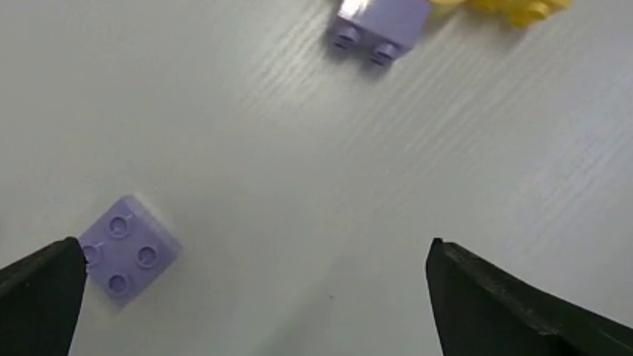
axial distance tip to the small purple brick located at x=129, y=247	4.9 cm
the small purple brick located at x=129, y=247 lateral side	Left
